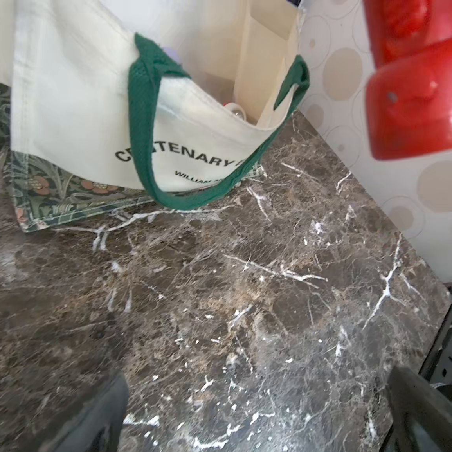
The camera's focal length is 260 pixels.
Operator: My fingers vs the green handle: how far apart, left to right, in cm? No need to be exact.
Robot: left by 6 cm
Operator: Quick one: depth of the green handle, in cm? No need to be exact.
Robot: 15 cm
